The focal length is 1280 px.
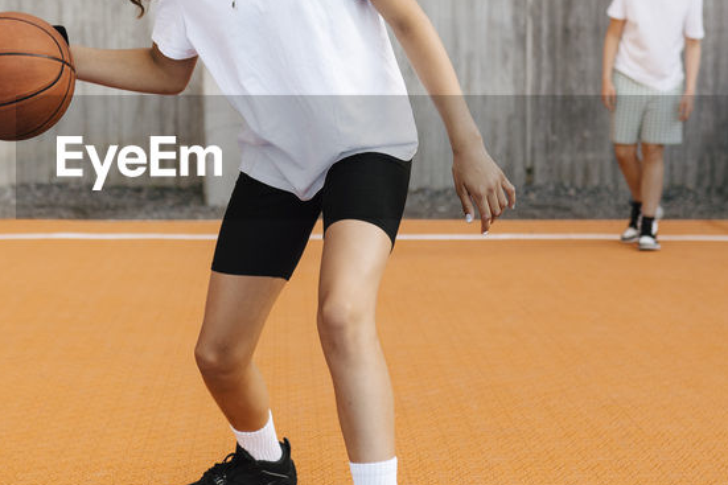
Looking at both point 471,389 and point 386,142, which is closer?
point 386,142

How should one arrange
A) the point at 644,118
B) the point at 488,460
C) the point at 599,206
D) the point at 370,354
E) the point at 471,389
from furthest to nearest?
the point at 599,206 > the point at 644,118 > the point at 471,389 > the point at 488,460 > the point at 370,354

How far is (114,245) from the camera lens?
23.4ft

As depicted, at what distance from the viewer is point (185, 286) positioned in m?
5.88

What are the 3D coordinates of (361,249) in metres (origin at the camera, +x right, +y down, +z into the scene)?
(-0.01, 0.01, 2.48)

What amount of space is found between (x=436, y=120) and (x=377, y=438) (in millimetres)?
7360

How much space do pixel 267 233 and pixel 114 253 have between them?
14.1 ft

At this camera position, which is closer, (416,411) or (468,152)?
(468,152)

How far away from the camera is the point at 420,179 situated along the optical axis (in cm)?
989

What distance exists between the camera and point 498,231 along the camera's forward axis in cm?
775

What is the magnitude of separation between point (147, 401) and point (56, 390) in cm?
33

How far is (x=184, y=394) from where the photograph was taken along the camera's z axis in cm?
405

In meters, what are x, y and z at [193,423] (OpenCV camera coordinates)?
(-0.50, 0.53, 3.75)

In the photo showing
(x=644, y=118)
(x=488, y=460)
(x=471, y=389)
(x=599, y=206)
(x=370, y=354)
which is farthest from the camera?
(x=599, y=206)

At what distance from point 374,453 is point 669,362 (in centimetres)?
234

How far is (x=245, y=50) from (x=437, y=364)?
212 cm

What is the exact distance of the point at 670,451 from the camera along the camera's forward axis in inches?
140

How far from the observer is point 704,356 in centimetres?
467

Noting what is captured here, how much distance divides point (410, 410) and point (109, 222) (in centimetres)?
465

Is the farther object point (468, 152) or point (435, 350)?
point (435, 350)

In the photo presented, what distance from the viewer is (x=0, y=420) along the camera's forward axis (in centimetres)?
374

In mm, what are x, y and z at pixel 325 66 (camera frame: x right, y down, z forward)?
(-77, -354, 2554)

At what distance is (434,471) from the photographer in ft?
11.0
